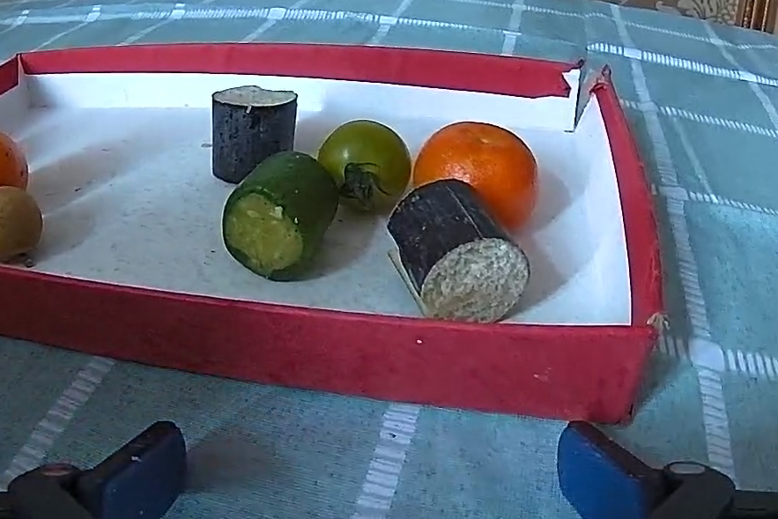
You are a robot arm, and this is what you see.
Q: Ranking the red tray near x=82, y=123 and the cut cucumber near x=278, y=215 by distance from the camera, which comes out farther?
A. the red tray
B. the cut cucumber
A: A.
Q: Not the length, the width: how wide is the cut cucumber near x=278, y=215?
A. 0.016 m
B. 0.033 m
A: B.
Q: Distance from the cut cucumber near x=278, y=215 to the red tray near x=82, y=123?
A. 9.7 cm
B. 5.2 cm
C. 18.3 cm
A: C.
